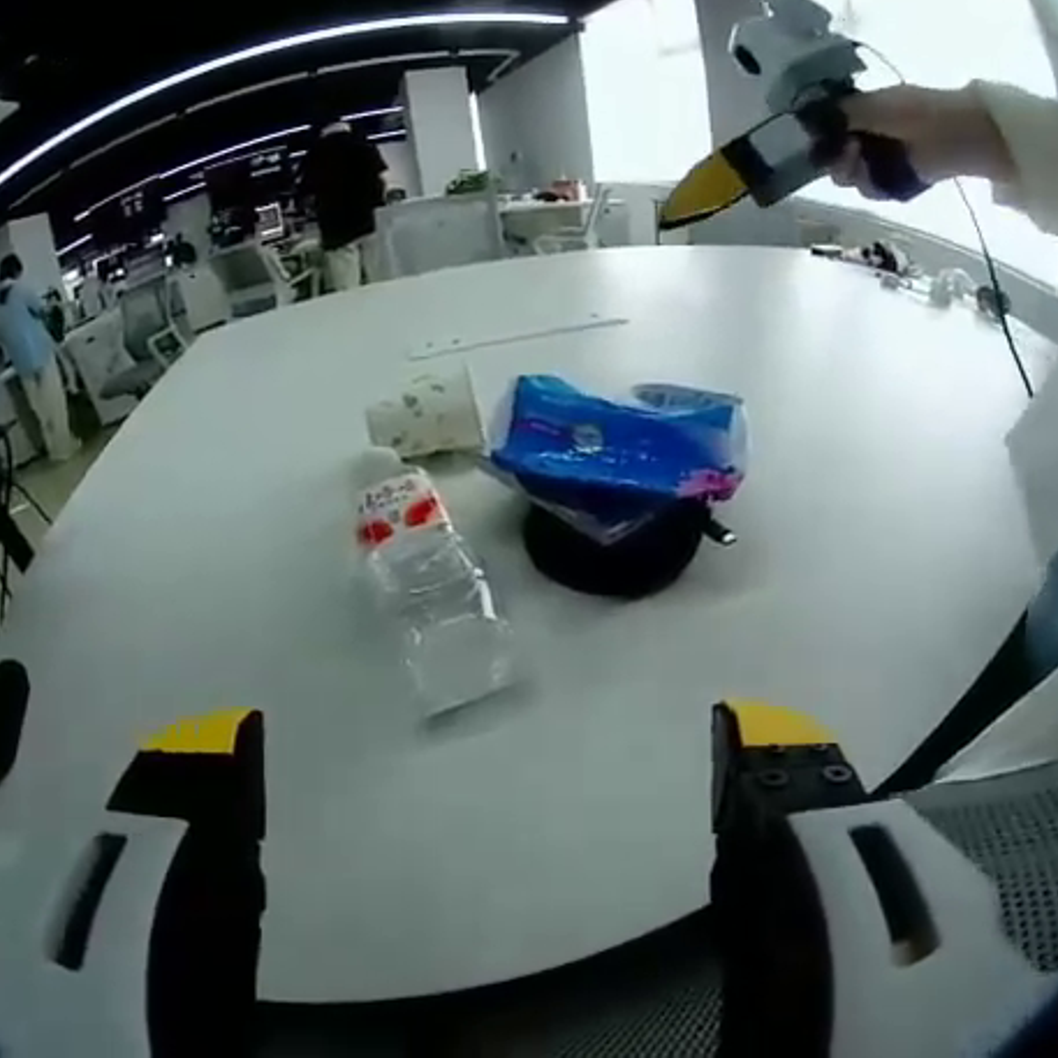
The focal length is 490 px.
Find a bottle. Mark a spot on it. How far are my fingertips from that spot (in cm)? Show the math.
Where the fingertips would meet: pixel (479, 687), depth ~ 12.4 cm
Bottle: pixel (429, 582), depth ~ 21.1 cm
Ahead = object depth - fingertip depth = 21.1 - 12.4 = 8.7 cm
Right of the fingertips ~ -2.3 cm
Down from the fingertips ~ -1.4 cm
Straight-line distance = sqrt(ahead**2 + right**2 + down**2) = sqrt(8.7**2 + (-2.3)**2 + (-1.4)**2) = 9.1 cm
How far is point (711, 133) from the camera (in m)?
2.266
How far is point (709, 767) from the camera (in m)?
0.165
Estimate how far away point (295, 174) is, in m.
2.730
